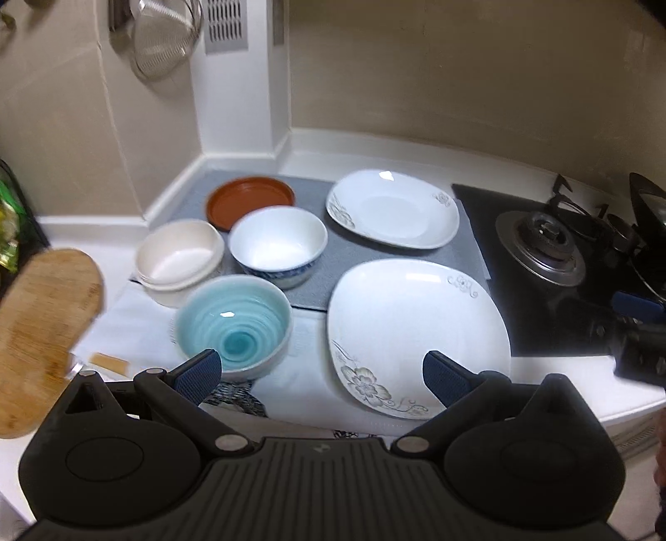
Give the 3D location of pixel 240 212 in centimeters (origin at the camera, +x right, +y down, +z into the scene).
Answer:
(-13.9, -10.8, 48.9)

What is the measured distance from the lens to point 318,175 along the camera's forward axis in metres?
0.604

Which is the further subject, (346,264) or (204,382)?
(346,264)

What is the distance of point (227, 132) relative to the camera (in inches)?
19.50

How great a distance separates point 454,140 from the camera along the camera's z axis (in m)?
0.595

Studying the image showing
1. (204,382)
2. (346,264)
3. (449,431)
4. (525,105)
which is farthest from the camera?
(525,105)

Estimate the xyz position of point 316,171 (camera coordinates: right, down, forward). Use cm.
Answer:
(-1.8, -22.2, 62.0)

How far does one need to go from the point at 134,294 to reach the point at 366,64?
580mm

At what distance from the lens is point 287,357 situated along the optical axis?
1.033ft

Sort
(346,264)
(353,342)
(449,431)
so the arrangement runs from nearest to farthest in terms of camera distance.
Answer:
(449,431), (353,342), (346,264)

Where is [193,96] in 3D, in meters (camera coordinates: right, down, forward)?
(-0.233, -0.323, 0.445)

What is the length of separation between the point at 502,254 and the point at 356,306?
0.904 feet

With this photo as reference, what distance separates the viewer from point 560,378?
7.5 centimetres

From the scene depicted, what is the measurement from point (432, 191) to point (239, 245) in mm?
345

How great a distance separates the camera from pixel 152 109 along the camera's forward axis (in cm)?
35.9

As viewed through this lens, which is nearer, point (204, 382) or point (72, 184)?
point (204, 382)

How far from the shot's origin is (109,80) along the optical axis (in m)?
0.253

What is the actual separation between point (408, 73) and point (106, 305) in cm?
67.2

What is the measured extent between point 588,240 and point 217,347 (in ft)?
2.336

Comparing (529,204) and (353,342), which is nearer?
(353,342)

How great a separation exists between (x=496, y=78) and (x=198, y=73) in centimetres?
58.1

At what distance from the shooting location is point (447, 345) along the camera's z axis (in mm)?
324

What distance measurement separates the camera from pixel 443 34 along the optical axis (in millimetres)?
430
